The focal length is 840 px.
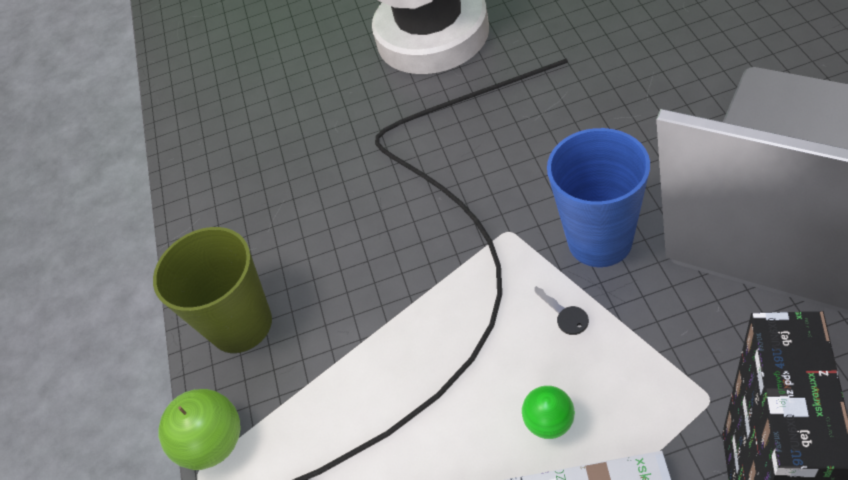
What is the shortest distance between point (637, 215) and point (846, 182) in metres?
0.20

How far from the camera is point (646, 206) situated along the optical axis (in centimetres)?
75.4

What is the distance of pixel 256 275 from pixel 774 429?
16.63 inches

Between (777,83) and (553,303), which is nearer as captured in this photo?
(553,303)

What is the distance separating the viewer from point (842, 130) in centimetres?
74.9

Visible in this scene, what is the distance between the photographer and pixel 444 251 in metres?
0.77

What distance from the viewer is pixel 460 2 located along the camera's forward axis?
913mm

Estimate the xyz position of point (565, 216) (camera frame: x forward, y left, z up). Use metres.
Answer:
(0.679, -0.115, 0.019)

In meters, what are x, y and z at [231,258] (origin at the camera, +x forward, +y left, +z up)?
(0.731, 0.168, -0.016)

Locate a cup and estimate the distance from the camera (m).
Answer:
(599, 178), 0.719 m

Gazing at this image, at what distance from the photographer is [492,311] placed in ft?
2.34

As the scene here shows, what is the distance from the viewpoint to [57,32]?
2594mm

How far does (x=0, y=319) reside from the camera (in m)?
1.94

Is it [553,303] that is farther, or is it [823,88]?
[823,88]

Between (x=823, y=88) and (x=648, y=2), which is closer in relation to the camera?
(x=823, y=88)

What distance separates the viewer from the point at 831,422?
0.44 meters

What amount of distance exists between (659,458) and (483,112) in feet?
1.32

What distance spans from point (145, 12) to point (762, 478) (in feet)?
3.03
